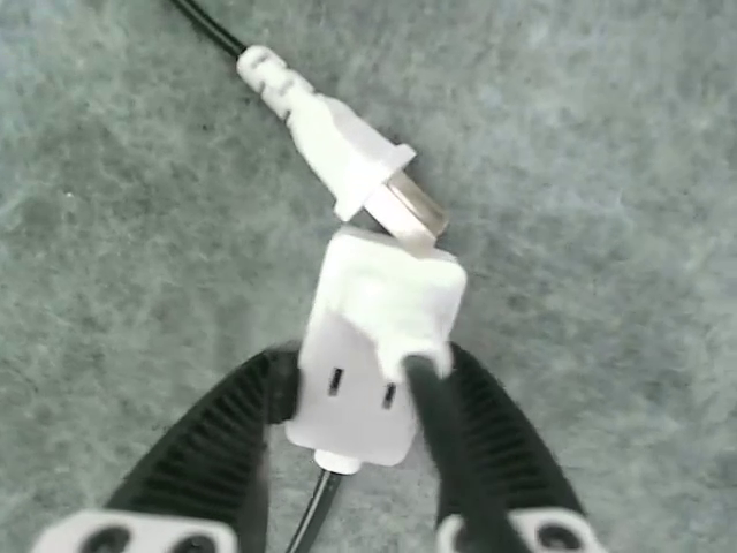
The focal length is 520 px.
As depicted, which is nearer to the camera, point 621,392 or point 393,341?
point 393,341

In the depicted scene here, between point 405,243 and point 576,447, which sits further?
point 576,447

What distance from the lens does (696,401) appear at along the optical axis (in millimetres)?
138

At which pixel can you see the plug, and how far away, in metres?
(340, 145), 0.116 metres

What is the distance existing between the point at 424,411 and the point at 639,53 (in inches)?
3.70

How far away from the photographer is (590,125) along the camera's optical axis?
0.122 meters

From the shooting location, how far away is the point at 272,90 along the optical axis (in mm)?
119

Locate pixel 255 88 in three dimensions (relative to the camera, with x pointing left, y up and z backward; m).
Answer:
(0.025, 0.043, -0.121)

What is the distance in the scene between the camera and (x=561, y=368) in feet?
0.449

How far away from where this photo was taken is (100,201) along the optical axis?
0.131 meters

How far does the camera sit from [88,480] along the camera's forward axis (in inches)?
5.81

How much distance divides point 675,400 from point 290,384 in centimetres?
10.1

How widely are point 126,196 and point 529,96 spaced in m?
0.100

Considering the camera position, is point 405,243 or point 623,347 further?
point 623,347

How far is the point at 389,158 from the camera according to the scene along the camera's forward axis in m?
0.115

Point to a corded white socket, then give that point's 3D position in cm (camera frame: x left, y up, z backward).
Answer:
[373, 334], at (-0.2, -1.3, -10.7)

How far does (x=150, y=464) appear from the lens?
86mm

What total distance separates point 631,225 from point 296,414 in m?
0.092

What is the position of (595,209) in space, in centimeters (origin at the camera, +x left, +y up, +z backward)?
(-5.6, 1.5, -12.7)
